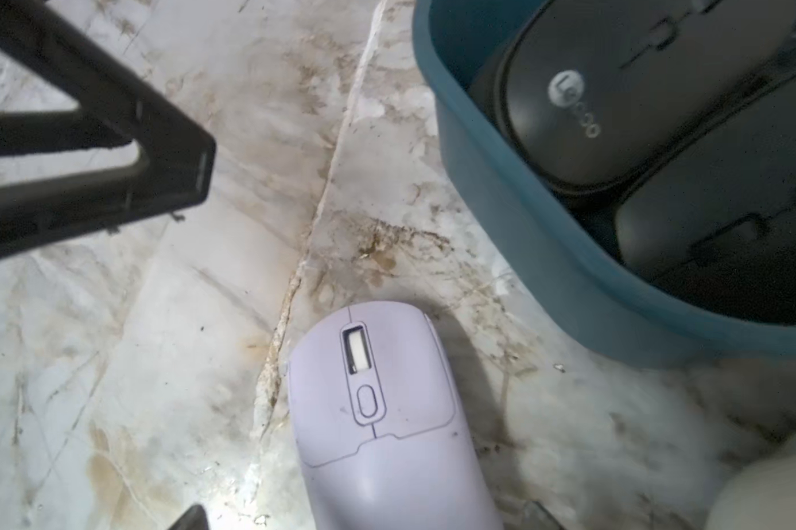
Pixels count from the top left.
[request] Does hugging the right side of the frame give more or less clearance from the topmost black mouse at pixel (643,41) than hugging the left side?
[reply] less
[request] A card covers exactly one half of the image, left or right. Which half must it be if the topmost black mouse at pixel (643,41) is hidden?
[reply] right
